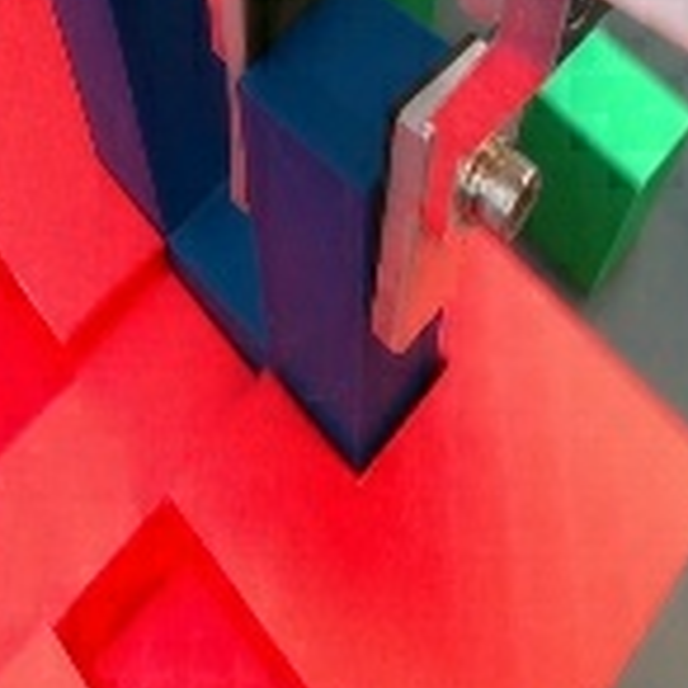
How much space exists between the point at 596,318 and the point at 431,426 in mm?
104

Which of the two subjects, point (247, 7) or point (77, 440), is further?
point (77, 440)

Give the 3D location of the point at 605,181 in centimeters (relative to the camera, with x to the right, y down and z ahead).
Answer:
(7.9, -3.7, 23.2)

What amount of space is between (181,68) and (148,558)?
0.093m

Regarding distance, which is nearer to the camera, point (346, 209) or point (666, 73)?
point (346, 209)

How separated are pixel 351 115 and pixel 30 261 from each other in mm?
108

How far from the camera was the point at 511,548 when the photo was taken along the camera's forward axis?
0.170 m

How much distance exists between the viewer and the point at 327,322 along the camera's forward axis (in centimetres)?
14.9

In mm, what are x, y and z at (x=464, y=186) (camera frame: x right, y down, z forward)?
(18, -18, 115)

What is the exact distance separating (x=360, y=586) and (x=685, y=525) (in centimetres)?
7.6

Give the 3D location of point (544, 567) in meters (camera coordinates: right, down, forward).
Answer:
(0.045, 0.038, 0.169)

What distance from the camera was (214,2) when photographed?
13.2 centimetres

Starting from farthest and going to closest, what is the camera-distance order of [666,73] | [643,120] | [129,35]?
[666,73] → [643,120] → [129,35]

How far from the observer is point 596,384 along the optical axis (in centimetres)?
18.7

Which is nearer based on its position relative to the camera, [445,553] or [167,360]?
[445,553]

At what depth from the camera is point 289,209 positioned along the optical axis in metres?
0.138

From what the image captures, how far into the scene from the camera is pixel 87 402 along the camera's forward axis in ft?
0.621

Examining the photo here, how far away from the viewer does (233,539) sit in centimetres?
16.8

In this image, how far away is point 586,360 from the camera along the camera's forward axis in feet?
0.622

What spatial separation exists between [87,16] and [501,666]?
0.142 m

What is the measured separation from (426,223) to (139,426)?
3.95 inches

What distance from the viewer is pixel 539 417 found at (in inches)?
7.21

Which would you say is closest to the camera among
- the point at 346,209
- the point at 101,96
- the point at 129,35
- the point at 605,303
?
the point at 346,209
